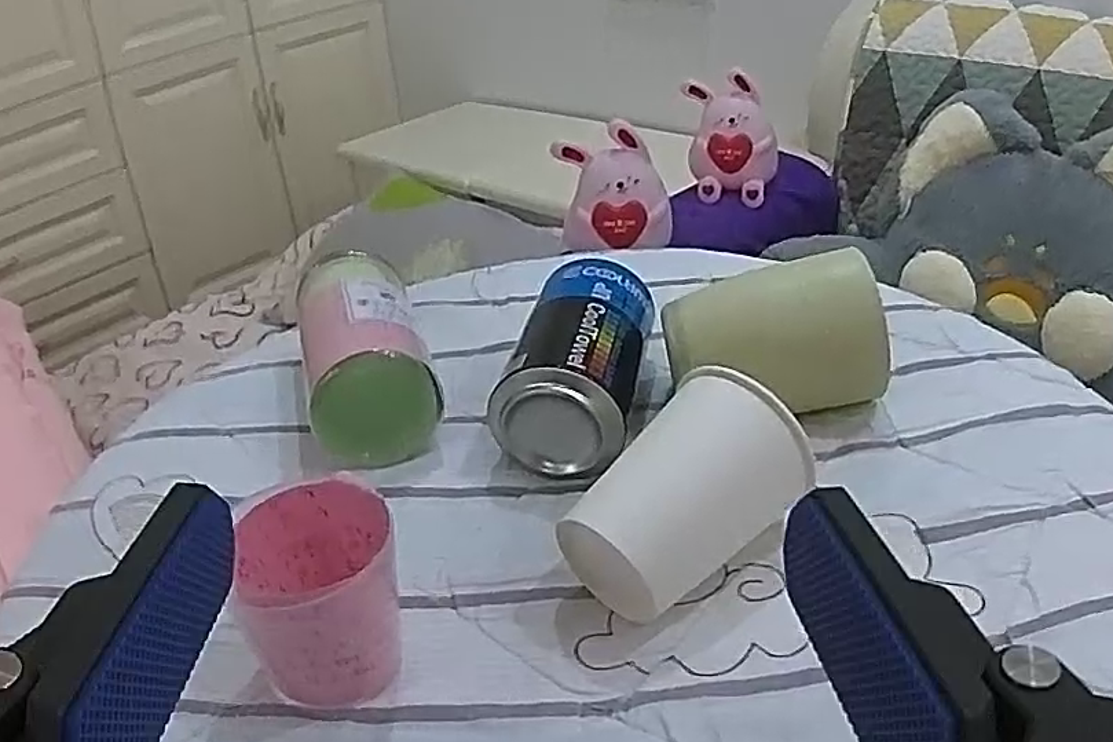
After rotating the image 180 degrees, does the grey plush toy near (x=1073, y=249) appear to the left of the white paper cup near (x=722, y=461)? yes
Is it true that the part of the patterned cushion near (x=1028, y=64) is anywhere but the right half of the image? no
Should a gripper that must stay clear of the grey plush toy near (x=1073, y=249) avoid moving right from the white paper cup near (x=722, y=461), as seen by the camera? yes
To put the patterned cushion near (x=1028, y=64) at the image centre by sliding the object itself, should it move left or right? left
